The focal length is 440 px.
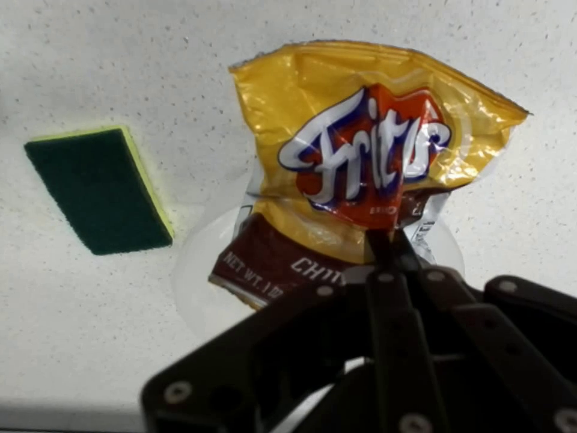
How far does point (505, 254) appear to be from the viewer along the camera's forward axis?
40.2 centimetres

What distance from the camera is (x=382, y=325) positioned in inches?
3.74

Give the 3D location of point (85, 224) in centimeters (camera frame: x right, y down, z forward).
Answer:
(-15.9, 0.6, 35.1)

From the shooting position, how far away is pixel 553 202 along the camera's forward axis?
36.2 cm

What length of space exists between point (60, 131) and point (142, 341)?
0.26 metres

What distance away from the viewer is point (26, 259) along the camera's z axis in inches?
15.89

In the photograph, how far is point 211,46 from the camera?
0.28m

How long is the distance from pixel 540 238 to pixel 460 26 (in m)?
0.22

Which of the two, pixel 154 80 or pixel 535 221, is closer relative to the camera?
pixel 154 80

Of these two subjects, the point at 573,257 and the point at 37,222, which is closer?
the point at 37,222

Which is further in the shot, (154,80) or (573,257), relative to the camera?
(573,257)

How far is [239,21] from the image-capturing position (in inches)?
10.62

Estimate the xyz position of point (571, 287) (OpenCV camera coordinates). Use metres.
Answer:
(0.285, 0.071, 0.432)

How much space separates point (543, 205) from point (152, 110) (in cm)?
32.2

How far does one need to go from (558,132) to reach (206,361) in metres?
0.33

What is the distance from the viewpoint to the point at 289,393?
0.366 feet

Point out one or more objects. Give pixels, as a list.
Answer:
- bowl (200, 271)

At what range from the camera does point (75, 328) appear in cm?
47.0
